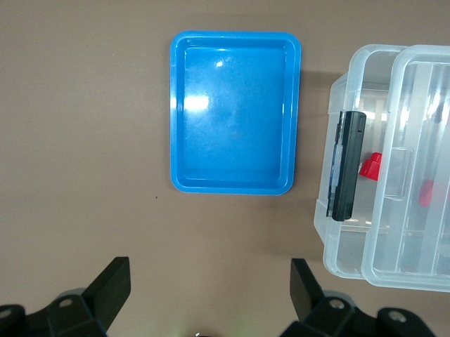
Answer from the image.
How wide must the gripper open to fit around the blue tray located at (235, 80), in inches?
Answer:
About 10.5 in.
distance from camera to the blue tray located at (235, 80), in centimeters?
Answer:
Close to 58.2 cm.
